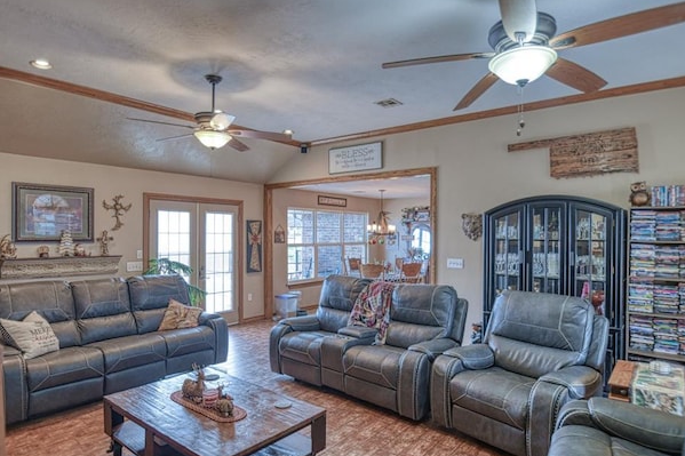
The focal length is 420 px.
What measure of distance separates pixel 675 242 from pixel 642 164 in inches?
33.0

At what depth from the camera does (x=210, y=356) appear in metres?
4.70

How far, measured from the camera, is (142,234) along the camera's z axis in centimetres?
609

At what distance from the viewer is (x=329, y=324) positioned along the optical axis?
4676 mm

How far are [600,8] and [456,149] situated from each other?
2.65 m

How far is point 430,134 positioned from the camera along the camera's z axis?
5.44 metres

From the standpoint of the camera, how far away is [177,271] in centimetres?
632

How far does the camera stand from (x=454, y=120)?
5.17m

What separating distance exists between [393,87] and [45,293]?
12.7 ft

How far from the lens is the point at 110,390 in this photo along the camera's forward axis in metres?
3.86

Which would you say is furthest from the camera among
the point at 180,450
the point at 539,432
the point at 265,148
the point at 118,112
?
the point at 265,148

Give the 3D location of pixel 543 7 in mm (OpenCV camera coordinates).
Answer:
(1258, -1378, 2610)

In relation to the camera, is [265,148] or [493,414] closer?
[493,414]

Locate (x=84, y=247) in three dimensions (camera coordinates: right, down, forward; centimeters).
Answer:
(-334, 25, 551)

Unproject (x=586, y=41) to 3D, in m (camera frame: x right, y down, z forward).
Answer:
(1.30, -0.99, 2.23)

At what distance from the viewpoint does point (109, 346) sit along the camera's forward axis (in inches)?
156

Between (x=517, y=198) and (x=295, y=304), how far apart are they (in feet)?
14.5

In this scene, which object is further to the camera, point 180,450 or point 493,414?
point 493,414

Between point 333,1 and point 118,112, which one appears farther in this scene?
point 118,112

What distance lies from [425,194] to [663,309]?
22.5 feet

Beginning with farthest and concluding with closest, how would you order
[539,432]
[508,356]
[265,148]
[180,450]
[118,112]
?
1. [265,148]
2. [118,112]
3. [508,356]
4. [539,432]
5. [180,450]

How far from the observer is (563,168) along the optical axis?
443 cm

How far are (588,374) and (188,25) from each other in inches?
142
